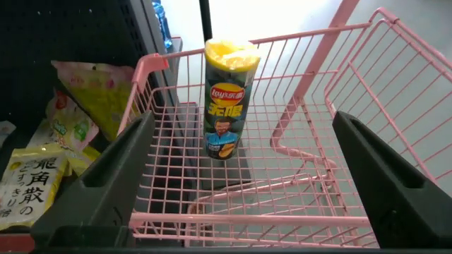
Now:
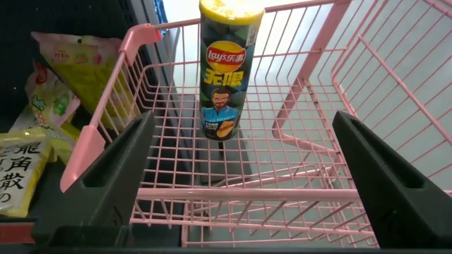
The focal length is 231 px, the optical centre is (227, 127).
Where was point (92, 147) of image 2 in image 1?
hidden
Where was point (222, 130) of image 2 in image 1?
[224, 151]
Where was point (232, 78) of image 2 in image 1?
[233, 111]
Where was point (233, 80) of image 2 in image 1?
[233, 112]
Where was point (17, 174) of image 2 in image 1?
[37, 188]
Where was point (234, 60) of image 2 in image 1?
[234, 97]
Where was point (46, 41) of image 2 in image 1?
[64, 68]
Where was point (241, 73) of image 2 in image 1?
[241, 106]
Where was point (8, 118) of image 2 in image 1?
[24, 133]
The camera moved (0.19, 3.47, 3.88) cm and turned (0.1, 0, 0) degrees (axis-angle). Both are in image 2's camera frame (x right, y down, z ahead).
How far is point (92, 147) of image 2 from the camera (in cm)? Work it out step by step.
Match in image 1: hidden, so can't triangulate
Depth ≈ 21.0 cm
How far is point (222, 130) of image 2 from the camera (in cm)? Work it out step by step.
Match in image 1: (224, 151)
Lens distortion: small
With the camera's turn undone = (224, 151) rotated by (-0.1, 0, 0) degrees = (224, 151)
Disparity in y = 151 - 130 = 21 px
Pixels from centre = 151 - 127 = 24 px
Depth = (focal length * move down - pixels from centre * move ahead) / disparity = (231 * 3.47 - 24 * 3.88) / 21 = (801.57 - 93.12) / 21 = 708.45 / 21 = 33.7 cm
